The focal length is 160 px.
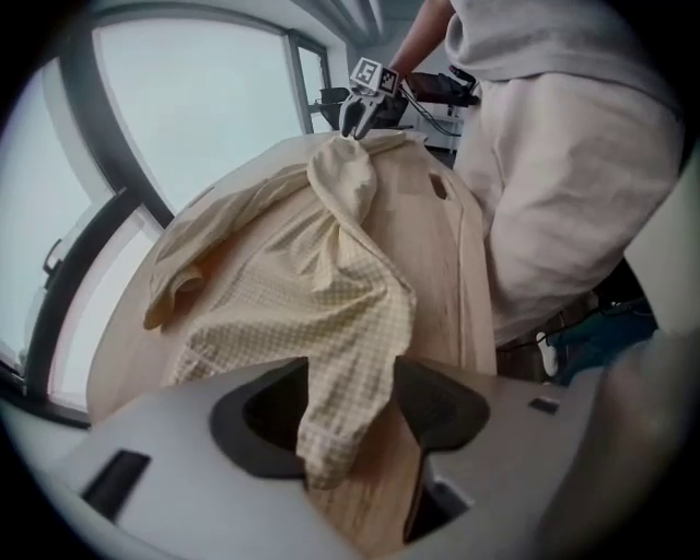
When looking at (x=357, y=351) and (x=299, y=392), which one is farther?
(x=357, y=351)

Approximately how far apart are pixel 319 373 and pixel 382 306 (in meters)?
0.077

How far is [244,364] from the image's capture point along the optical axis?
0.405 feet

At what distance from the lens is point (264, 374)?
60 millimetres

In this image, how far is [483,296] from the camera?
0.459 feet

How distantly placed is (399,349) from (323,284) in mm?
92

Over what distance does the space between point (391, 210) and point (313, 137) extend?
78.4 centimetres

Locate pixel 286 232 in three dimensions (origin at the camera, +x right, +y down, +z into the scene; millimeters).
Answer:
(-92, -65, 220)

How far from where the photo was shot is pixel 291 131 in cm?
121.4

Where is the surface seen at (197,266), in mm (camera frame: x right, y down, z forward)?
(-241, -19, 202)

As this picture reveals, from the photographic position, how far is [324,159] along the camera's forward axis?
32.1cm

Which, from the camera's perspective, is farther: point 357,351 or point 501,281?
point 501,281

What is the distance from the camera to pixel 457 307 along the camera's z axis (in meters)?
0.137

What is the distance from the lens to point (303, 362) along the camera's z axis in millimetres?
82

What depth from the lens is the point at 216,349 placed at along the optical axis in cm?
13.1

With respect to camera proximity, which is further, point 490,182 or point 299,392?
point 490,182

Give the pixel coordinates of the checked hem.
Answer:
(329, 439)

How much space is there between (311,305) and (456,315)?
136 millimetres
